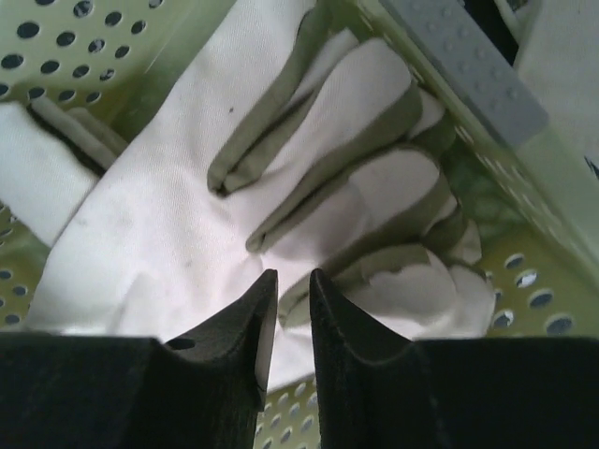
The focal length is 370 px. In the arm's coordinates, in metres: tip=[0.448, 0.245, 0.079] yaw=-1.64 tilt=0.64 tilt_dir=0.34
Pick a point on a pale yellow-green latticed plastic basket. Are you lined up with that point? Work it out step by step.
Pale yellow-green latticed plastic basket: at (109, 56)
Where the gripper would land if it went straight down: (297, 272)
Error right in the image ≈ -0.093 m
Error up in the image ≈ 0.089 m
Image right, in the arm's axes = (cos(yaw), sin(yaw)) = (cos(-1.64), sin(-1.64)) = (-0.069, -0.998)
Image up, in the arm's axes = (-sin(yaw), cos(yaw)) = (0.998, -0.069)
Move = error right × image right + error up × image up = -0.093 × (-0.069, -0.998) + 0.089 × (0.998, -0.069) = (0.095, 0.087) m
New position = tip + move = (0.448, 0.245) + (0.095, 0.087) = (0.543, 0.332) m
Length of the move = √(0.095² + 0.087²) = 0.129 m
Lined up (within 0.02 m)? 0.129 ≥ 0.02, so no
